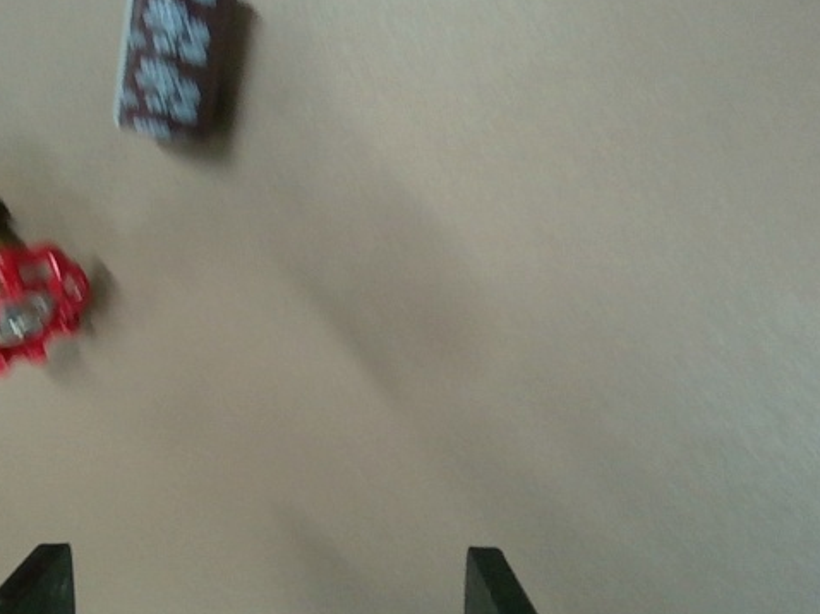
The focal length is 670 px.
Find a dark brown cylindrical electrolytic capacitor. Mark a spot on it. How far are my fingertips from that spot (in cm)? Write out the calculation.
Where the fingertips would meet: pixel (269, 582), depth ~ 16.4 cm
Dark brown cylindrical electrolytic capacitor: pixel (177, 24), depth ~ 18.6 cm
Ahead = object depth - fingertip depth = 18.6 - 16.4 = 2.2 cm
Right of the fingertips ~ -2.7 cm
Down from the fingertips ~ -14.9 cm
Distance = sqrt(ahead**2 + right**2 + down**2) = sqrt(2.2**2 + (-2.7)**2 + (-14.9)**2) = 15.3 cm
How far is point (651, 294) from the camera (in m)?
0.19
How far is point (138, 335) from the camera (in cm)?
24.5
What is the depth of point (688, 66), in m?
0.18
